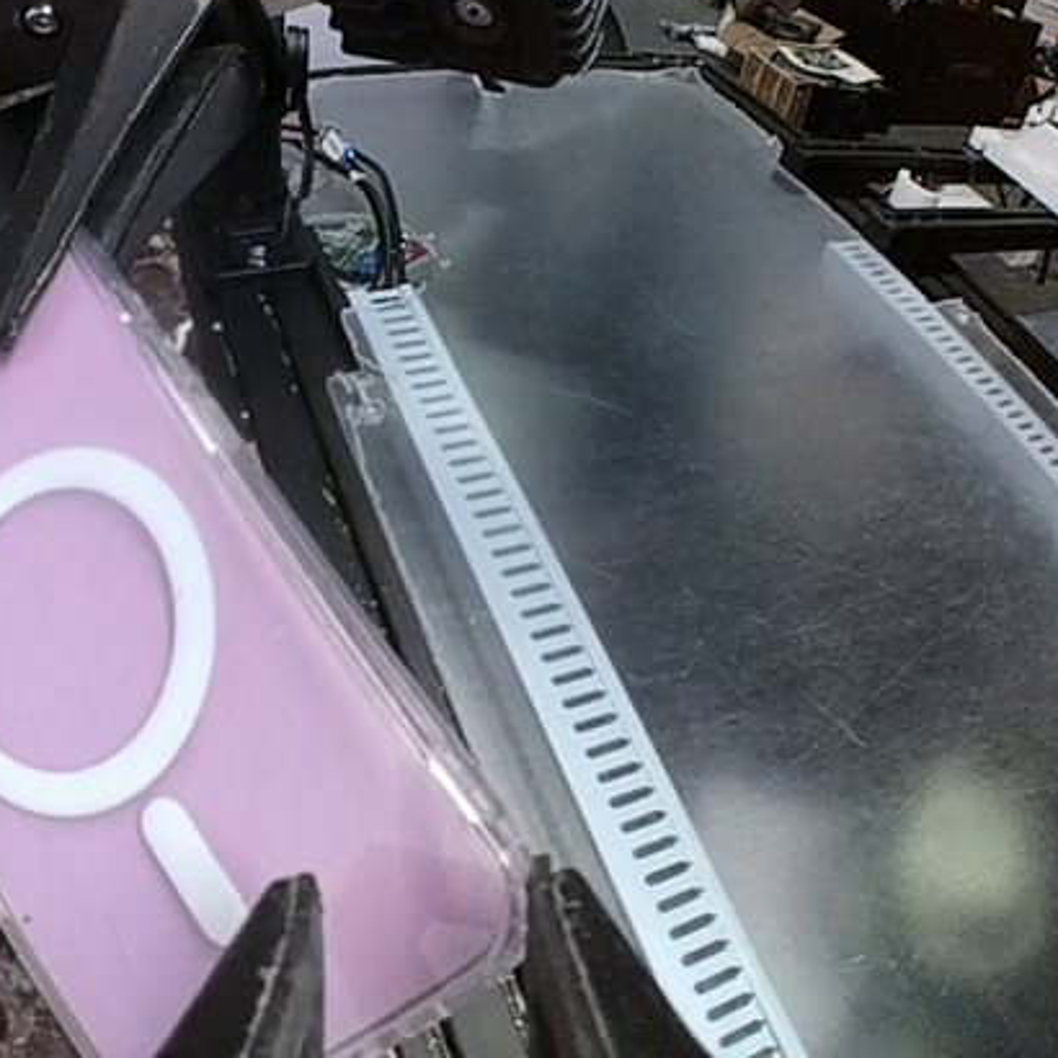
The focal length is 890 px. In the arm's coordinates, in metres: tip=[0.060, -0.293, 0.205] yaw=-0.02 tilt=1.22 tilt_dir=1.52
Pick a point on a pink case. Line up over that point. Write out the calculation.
Pink case: pixel (303, 759)
Going straight down, the gripper lands at: (421, 924)
Offset right in the image ≈ -0.015 m
Offset up in the image ≈ 0.021 m
Image right, in the arm's axes = (cos(yaw), sin(yaw)) = (cos(-0.02), sin(-0.02)) = (1.000, -0.020)
Image up, in the arm's axes = (-sin(yaw), cos(yaw)) = (0.020, 1.000)
Move = offset right * image right + offset up * image up = -0.015 * (1.000, -0.020) + 0.021 * (0.020, 1.000) = (-0.015, 0.021) m
Target = tip + move = (0.060, -0.293) + (-0.015, 0.021) = (0.045, -0.272) m
Length of the move = sqrt((-0.015)^2 + 0.021^2) = 0.026 m
Lined up before the move (within 0.02 m)? 0.026 >= 0.02, so no
